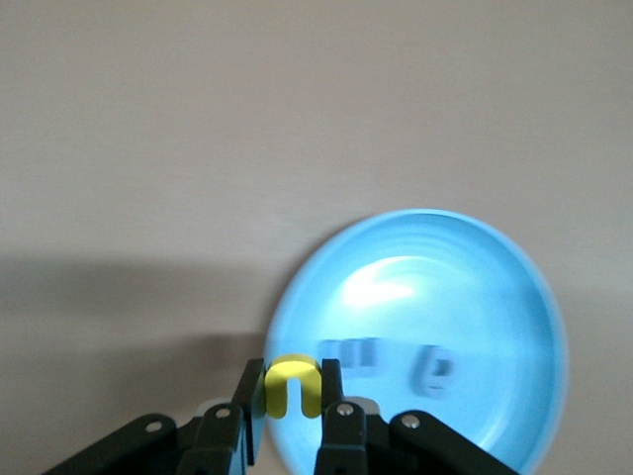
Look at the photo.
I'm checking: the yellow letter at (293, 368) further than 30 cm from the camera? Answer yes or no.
no
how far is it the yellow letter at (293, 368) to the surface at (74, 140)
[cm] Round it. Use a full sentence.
The Euclidean distance from the yellow letter at (293, 368) to the surface at (74, 140) measures 19 cm.
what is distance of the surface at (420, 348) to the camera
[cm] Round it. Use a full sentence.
From where the picture was taken, the surface at (420, 348) is about 25 cm away.
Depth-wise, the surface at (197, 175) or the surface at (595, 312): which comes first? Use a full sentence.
Of the surface at (197, 175) and the surface at (595, 312), the camera is closer to the surface at (197, 175).
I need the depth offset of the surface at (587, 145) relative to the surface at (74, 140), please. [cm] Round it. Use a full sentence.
Compared with the surface at (74, 140), the surface at (587, 145) is farther from the lens by 8 cm.
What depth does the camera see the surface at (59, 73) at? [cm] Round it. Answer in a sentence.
The distance from the camera to the surface at (59, 73) comes out to 22 cm.
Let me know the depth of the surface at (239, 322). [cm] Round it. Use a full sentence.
Looking through the camera, the surface at (239, 322) is about 23 cm away.
